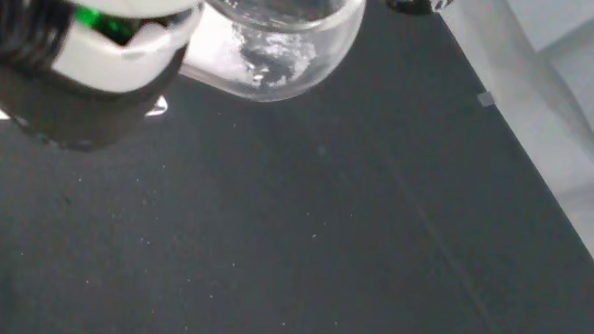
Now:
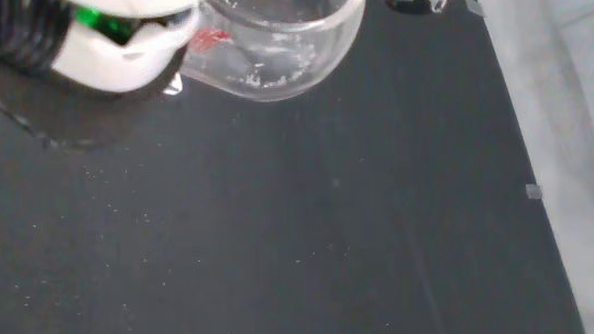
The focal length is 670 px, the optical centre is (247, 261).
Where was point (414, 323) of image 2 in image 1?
[426, 257]
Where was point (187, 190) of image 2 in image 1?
[201, 200]
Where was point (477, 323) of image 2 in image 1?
[477, 238]
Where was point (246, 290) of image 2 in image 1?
[281, 277]
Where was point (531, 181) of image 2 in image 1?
[481, 90]
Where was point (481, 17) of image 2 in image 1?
out of view
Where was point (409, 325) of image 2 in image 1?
[423, 260]
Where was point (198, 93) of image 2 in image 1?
[179, 103]
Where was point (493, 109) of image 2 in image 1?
[429, 28]
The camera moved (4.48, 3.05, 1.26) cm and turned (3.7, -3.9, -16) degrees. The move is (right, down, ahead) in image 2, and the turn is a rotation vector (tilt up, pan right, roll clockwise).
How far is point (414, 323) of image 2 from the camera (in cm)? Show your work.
Same point in image 1: (426, 257)
Lens distortion: small
Corrected for the turn = (426, 257) rotated by (-3.7, 3.9, 16) degrees = (464, 357)
Disparity in x = 464 - 414 = 50 px
Pixels from centre = 464 - 247 = 217 px
Depth = (focal length × move right - pixels from centre × move ahead) / disparity = (670 × 4.48 - 217 × 1.26) / 50 = (3001.6 - 273.42) / 50 = 2728.18 / 50 = 54.6 cm
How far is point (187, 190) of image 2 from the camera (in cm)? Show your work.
Same point in image 1: (201, 200)
Lens distortion: small
Corrected for the turn = (201, 200) rotated by (-3.7, 3.9, 16) degrees = (259, 239)
Disparity in x = 259 - 187 = 72 px
Pixels from centre = 259 - 247 = 12 px
Depth = (focal length × move right - pixels from centre × move ahead) / disparity = (670 × 4.48 - 12 × 1.26) / 72 = (3001.6 - 15.12) / 72 = 2986.48 / 72 = 41.5 cm
